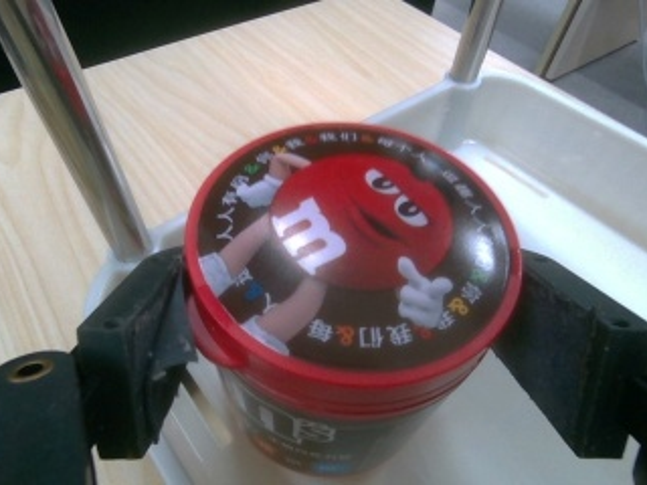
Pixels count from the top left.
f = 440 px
[INFO] depth reading for the chrome post at x=67, y=132 (mm): 96
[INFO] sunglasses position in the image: no sunglasses visible
